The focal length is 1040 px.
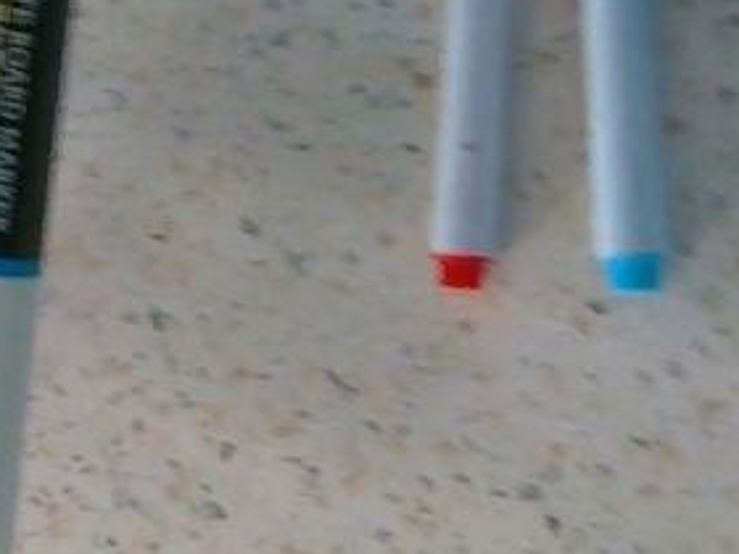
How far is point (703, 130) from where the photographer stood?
167 millimetres

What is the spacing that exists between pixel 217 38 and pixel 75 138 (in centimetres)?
3.7

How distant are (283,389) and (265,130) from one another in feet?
0.16

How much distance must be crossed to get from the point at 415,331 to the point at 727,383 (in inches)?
1.92

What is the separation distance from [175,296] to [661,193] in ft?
0.29

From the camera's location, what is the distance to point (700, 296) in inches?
6.53

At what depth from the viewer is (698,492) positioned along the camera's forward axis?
16.4 centimetres

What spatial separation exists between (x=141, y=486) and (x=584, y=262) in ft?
0.31

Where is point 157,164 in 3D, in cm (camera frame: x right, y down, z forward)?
(-4.2, -2.2, 20.1)

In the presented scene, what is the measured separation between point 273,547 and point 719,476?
0.249ft

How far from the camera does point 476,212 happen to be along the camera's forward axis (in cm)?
17.0

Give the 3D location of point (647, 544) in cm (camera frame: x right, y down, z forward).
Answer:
(4.2, 4.1, 16.6)

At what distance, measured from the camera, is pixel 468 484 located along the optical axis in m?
0.18

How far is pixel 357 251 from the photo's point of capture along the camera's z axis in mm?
185

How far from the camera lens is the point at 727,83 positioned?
6.56 inches

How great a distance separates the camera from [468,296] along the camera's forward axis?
0.585 ft

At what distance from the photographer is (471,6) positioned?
0.17m

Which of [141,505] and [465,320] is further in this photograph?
[141,505]

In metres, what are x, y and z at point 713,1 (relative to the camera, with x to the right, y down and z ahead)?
(0.051, -0.042, 0.168)
